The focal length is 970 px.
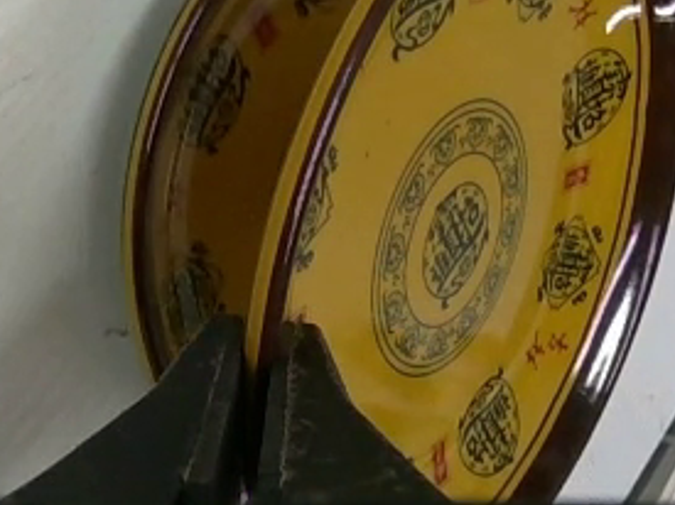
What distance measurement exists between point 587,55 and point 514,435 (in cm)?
8.7

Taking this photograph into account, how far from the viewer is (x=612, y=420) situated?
357 mm

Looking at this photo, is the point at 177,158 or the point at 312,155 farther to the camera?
the point at 177,158

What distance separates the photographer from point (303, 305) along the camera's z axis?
6.18 inches

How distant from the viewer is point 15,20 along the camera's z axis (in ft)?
0.568

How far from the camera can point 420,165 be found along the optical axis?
176 mm

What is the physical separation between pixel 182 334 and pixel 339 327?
3.5 cm

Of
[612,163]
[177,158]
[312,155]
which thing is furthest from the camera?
[612,163]

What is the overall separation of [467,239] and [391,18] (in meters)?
0.060

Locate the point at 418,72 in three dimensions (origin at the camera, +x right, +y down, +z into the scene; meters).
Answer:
(0.014, -0.031, 0.166)

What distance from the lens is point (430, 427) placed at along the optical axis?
20.3cm

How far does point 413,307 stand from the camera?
0.614 feet

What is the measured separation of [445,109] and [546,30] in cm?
3.3

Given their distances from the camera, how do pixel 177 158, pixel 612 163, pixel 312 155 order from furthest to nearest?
1. pixel 612 163
2. pixel 177 158
3. pixel 312 155

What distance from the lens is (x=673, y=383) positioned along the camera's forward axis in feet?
1.261

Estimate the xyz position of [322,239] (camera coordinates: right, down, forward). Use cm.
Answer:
(-0.2, -0.2, 15.5)

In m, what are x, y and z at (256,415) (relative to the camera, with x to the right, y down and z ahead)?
(-0.009, 0.017, 0.102)

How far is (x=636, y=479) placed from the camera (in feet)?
1.262

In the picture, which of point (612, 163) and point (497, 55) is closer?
point (497, 55)

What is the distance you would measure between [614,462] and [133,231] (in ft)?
0.830

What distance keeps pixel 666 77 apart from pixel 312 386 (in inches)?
5.75

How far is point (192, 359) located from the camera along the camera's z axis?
123 mm

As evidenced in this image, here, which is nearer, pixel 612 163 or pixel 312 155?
pixel 312 155
